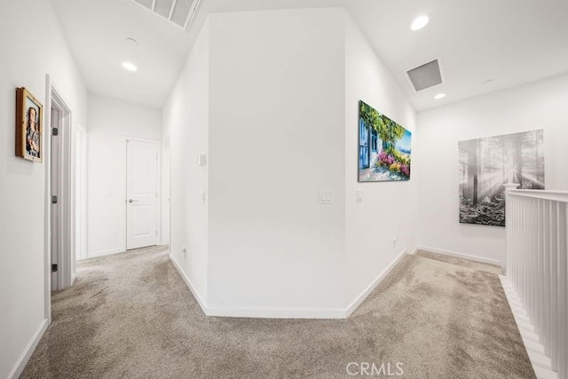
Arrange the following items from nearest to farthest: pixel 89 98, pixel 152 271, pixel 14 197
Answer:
pixel 14 197 → pixel 152 271 → pixel 89 98

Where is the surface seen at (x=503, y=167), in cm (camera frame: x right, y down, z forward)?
(337, -34, 322)

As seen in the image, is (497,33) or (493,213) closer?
(497,33)

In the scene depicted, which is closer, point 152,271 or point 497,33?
point 497,33

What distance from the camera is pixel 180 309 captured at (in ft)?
6.63

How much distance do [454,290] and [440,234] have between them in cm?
173

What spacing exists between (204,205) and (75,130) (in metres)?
2.48

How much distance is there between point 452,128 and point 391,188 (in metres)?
1.98

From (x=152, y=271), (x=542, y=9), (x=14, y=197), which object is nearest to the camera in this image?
(x=14, y=197)

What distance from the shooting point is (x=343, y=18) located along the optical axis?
6.04 feet

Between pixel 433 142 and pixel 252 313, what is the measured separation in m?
4.17

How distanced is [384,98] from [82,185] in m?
4.77

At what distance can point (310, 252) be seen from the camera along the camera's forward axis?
74.2 inches

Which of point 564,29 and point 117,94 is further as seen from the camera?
point 117,94

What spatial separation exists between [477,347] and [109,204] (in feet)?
16.7

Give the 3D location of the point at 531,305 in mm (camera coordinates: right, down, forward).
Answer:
(2052, 965, 1739)

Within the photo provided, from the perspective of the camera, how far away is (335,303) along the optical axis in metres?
1.88

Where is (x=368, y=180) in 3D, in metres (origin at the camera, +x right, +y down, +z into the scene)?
(0.92, -0.10, 2.28)

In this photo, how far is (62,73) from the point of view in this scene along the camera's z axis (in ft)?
7.43

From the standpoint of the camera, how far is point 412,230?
379 centimetres

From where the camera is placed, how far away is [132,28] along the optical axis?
7.06 ft

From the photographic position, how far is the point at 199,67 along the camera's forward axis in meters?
2.16

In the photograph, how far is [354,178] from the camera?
205cm
